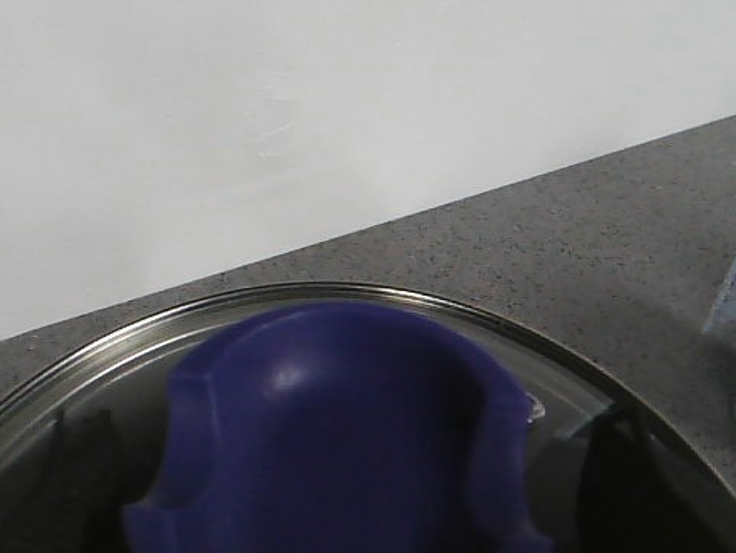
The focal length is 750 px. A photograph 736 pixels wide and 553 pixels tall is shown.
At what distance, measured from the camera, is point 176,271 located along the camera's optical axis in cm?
40.3

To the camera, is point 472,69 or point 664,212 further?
point 664,212

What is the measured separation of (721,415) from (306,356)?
305 millimetres

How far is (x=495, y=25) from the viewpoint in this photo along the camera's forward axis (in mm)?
412

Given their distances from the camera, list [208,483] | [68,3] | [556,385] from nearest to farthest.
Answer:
[208,483], [556,385], [68,3]

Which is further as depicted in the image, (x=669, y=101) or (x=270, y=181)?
(x=669, y=101)

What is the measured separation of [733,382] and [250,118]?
273mm

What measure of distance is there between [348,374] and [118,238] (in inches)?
11.01

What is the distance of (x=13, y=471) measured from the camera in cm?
9.0

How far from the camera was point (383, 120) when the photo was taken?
414mm

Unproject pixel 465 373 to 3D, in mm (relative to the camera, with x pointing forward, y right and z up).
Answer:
(122, 16, -15)

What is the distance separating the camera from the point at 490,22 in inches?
16.16

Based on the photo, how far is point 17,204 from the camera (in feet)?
1.107

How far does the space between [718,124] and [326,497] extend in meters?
0.548

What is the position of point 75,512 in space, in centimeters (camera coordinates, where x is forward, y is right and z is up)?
(9.6, -3.7, -3.0)

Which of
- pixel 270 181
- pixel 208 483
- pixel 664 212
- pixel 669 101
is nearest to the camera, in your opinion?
pixel 208 483

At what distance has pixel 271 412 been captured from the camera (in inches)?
4.70

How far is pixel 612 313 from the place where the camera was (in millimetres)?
412

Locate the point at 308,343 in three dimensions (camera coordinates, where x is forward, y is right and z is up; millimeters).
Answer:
(126, -10, -11)

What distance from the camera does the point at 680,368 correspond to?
15.23 inches

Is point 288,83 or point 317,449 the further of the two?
point 288,83

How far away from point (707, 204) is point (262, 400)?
0.445 meters

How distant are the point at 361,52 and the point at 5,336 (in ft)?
0.747
